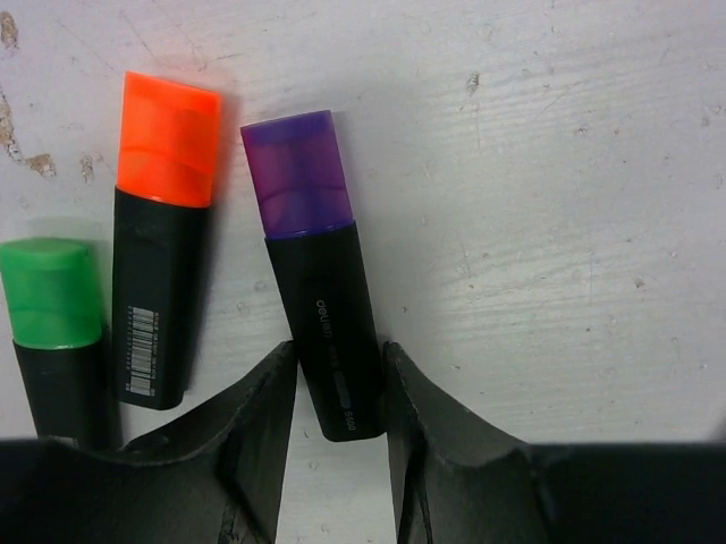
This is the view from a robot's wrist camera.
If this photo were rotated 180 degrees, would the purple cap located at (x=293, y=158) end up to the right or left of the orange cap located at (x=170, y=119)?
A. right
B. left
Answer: B
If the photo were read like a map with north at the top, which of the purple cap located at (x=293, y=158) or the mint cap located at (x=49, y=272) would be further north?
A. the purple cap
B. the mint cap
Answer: A
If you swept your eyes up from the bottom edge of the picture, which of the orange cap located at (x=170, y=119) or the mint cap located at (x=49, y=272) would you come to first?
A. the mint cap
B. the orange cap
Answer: A
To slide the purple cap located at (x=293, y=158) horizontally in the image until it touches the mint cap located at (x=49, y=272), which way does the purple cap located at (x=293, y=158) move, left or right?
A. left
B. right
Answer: A
